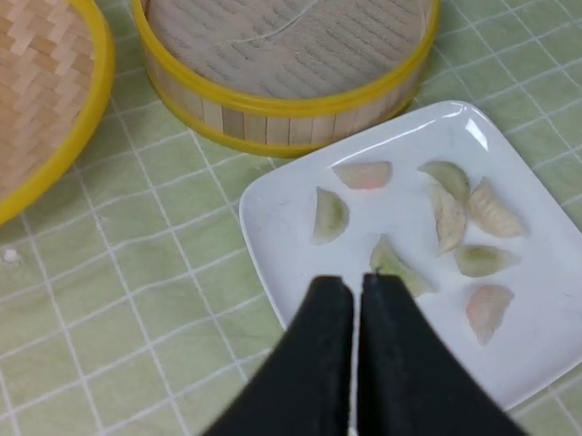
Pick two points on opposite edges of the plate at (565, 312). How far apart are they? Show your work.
Physical size ≈ 23.8 cm
Edges: (332, 144), (522, 401)
Apparent size = sqrt((522 - 332)^2 + (401 - 144)^2) = 320 px
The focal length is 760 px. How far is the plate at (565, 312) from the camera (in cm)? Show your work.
Depth = focal length * physical size / apparent size = 760 * 23.8 / 320 = 56.5 cm
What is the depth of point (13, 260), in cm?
56.1
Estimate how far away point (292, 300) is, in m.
0.554
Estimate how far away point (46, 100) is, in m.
0.580
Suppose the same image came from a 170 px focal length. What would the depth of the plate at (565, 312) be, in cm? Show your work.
Depth = focal length * physical size / apparent size = 170 * 23.8 / 320 = 12.6 cm
